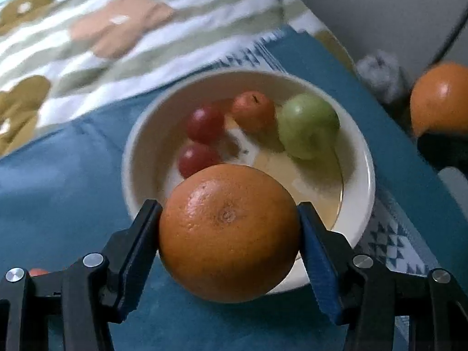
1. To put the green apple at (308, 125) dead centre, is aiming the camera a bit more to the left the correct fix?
no
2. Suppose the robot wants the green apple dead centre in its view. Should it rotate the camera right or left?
right
